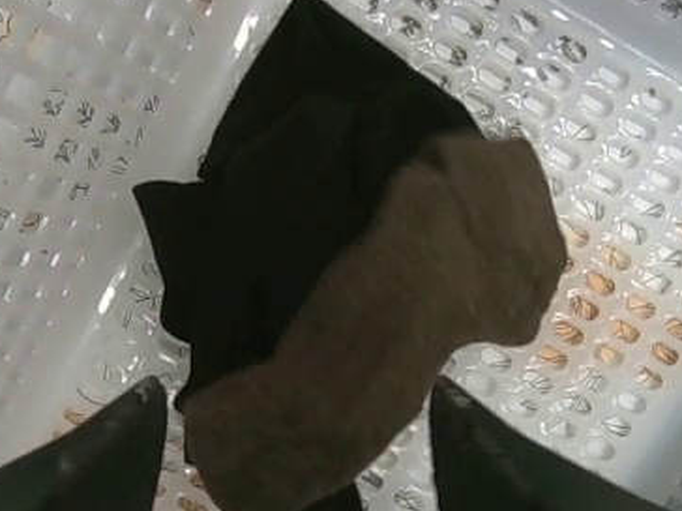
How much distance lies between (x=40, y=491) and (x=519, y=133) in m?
0.189

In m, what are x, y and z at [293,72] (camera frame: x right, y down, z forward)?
(-0.014, -0.054, 0.220)

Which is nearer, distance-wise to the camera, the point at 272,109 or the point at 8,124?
the point at 8,124

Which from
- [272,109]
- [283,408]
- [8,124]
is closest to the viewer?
[8,124]

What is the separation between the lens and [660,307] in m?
0.245

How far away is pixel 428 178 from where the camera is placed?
0.653 ft

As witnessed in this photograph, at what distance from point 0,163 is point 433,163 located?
4.27 inches

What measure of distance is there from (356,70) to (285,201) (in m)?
0.048

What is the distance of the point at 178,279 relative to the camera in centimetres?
21.2

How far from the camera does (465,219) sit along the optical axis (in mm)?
199

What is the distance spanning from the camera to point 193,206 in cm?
21.1

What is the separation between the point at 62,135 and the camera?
184mm

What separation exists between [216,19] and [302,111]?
0.145 feet

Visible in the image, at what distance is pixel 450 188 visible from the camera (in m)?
0.199

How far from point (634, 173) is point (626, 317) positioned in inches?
1.83

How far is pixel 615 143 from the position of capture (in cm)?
23.8

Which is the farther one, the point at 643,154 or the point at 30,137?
the point at 643,154

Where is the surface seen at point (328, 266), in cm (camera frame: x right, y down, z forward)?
(-0.3, 0.3, 20.0)

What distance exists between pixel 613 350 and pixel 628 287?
0.022 meters

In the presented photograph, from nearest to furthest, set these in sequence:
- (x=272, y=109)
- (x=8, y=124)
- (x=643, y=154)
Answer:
(x=8, y=124) < (x=272, y=109) < (x=643, y=154)

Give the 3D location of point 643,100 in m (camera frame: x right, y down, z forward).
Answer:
(0.094, -0.048, 0.237)

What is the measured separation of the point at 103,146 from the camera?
0.666 feet
